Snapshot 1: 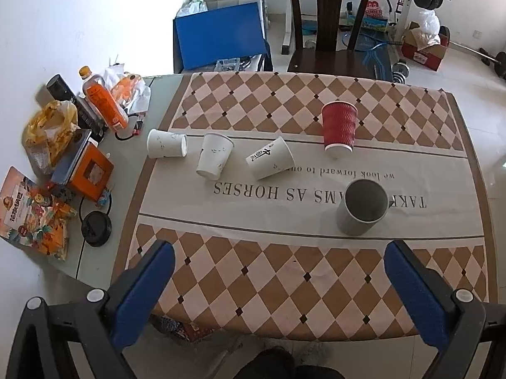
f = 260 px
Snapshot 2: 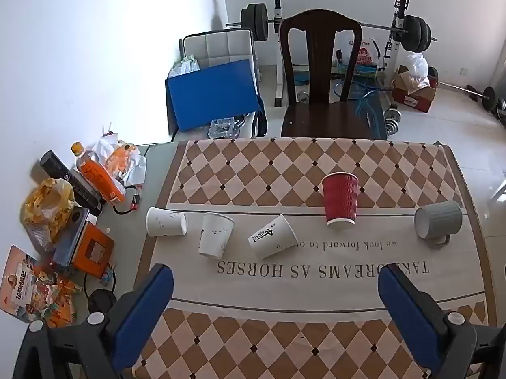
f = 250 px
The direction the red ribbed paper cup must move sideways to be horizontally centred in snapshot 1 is left.
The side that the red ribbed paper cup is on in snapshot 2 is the right.
